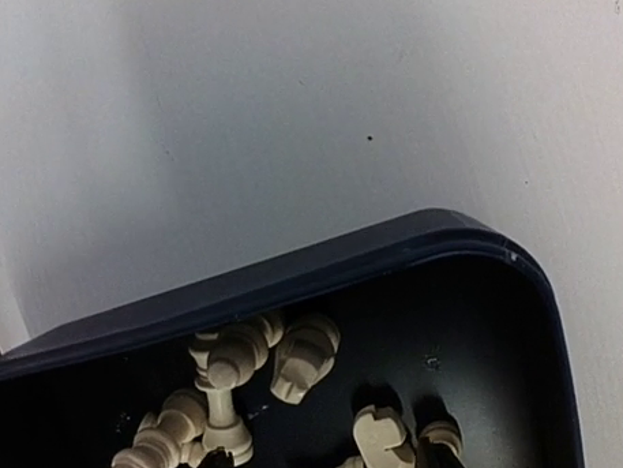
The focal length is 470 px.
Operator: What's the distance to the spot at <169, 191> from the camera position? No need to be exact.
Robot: About 0.15 m.
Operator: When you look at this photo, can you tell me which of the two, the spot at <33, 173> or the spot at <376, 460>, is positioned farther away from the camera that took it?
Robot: Farther: the spot at <33, 173>
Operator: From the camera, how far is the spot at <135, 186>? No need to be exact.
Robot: Approximately 0.16 m.
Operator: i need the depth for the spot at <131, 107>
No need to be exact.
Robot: I'd say 0.15 m.
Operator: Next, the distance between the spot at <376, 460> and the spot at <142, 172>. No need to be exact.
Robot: It comes to 0.12 m.
